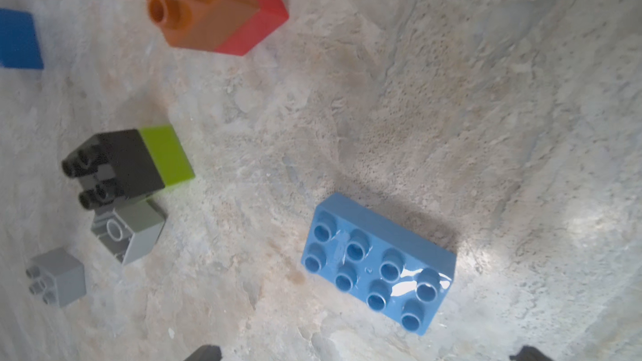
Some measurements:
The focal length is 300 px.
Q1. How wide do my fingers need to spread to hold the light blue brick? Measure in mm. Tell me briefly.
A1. The physical width of the light blue brick comes out to 37 millimeters.

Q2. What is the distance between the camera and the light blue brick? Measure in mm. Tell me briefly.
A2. The estimated depth of the light blue brick from the camera is 134 millimeters.

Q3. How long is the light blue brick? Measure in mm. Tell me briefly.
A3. Physically, the light blue brick is about 64 millimeters in length.

